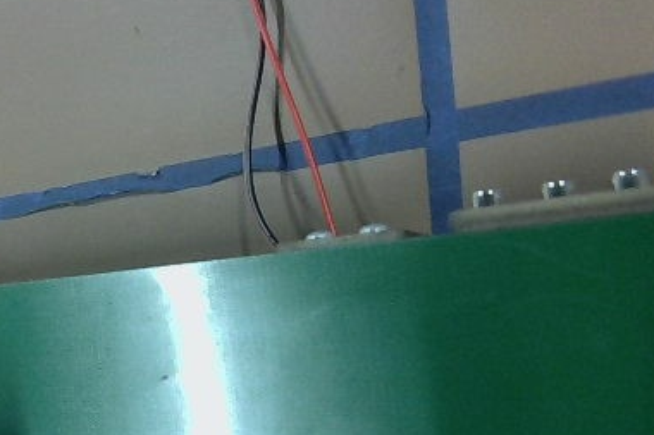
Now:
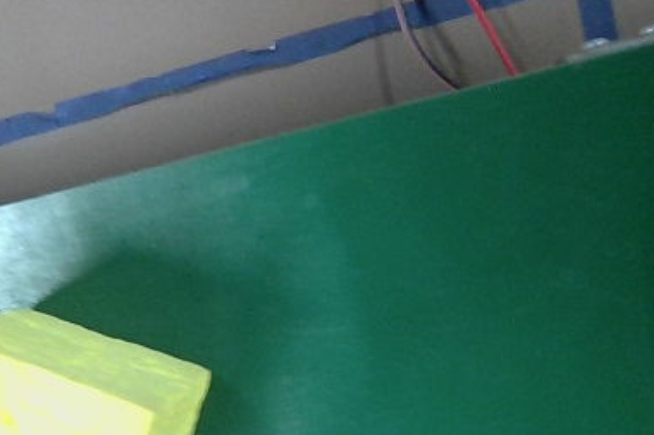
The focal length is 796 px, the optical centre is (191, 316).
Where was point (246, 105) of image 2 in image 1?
[130, 225]
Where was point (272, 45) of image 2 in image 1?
[155, 172]
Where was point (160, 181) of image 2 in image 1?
out of view
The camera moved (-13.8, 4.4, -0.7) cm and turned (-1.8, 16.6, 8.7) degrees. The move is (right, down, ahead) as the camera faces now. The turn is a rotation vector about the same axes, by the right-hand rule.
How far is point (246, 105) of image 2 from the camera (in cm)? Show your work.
Same point in image 1: (130, 225)
Lens distortion: small
Corrected for the turn = (130, 225) rotated by (1.8, -16.6, -8.7) degrees = (-131, 222)
Shift in x = -131 - 246 = -377 px
Pixels from centre = -131 - 191 = -322 px
Depth = (focal length · move right - pixels from centre · move ahead) / shift = (796 · (-13.8) - (-322) · (-0.7)) / (-377) = (-10984.8 - 225.4) / (-377) = -11210.2 / (-377) = 29.7 cm
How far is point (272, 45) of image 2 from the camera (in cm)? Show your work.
Same point in image 1: (155, 172)
Lens distortion: small
Corrected for the turn = (155, 172) rotated by (1.8, -16.6, -8.7) degrees = (-112, 162)
Shift in x = -112 - 272 = -384 px
Pixels from centre = -112 - 191 = -303 px
Depth = (focal length · move right - pixels from centre · move ahead) / shift = (796 · (-13.8) - (-303) · (-0.7)) / (-384) = (-10984.8 - 212.1) / (-384) = -11196.9 / (-384) = 29.2 cm
